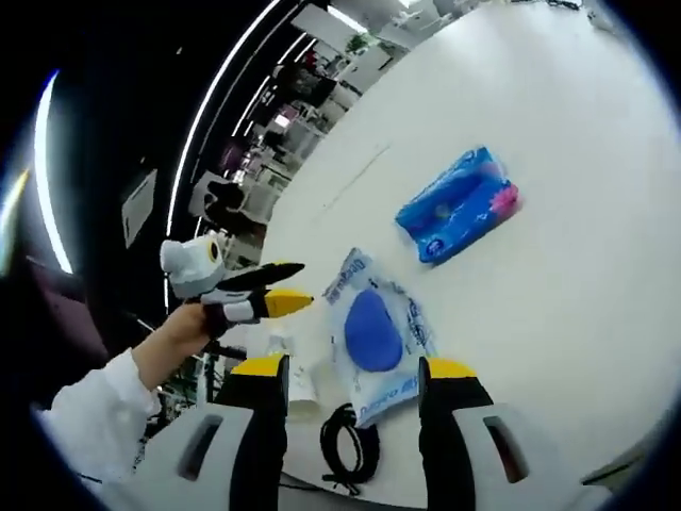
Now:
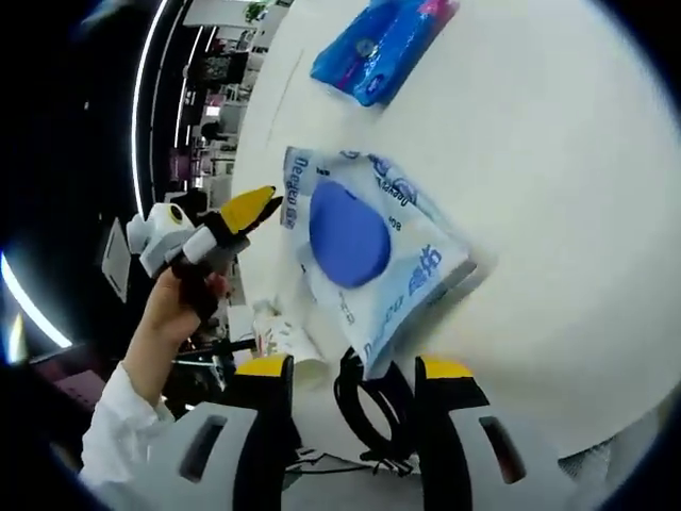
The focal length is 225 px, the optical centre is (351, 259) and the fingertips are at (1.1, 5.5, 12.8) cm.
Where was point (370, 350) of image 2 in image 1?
[365, 412]
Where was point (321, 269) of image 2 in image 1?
[346, 347]
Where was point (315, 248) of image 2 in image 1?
[346, 330]
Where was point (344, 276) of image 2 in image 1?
[361, 360]
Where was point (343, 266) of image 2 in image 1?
[363, 353]
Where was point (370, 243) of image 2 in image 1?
[387, 350]
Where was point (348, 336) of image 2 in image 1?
[351, 397]
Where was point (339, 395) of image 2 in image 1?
[324, 433]
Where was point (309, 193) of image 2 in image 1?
[357, 289]
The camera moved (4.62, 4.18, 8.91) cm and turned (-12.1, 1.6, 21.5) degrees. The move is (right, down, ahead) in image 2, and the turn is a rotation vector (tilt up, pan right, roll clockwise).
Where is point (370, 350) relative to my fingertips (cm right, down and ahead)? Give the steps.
In image 1: (365, 412)
Lens distortion: too large to triangulate
Depth by eye ≈ 14.2 cm
Right of the camera ≈ 1.3 cm
Down from the camera ≈ 6.1 cm
From the fingertips = (right, down, depth) − fingertips = (1.3, 6.1, 14.2) − (1.1, 5.5, 12.8) = (0.2, 0.6, 1.4) cm
If I closed now, would that point be between the fingertips? maybe
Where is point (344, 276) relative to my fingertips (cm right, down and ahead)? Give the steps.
In image 1: (361, 360)
Lens distortion: too large to triangulate
Depth by eye ≈ 17.6 cm
Right of the camera = (x − centre x) × depth ÷ focal length = (344 − 351) × 17.6 ÷ 225 = -0.5 cm
Down from the camera = (y − centre y) × depth ÷ focal length = (276 − 259) × 17.6 ÷ 225 = 1.3 cm
From the fingertips = (right, down, depth) − fingertips = (-0.5, 1.3, 17.6) − (1.1, 5.5, 12.8) = (-1.6, -4.2, 4.8) cm
If I closed now, would that point be between the fingertips? no
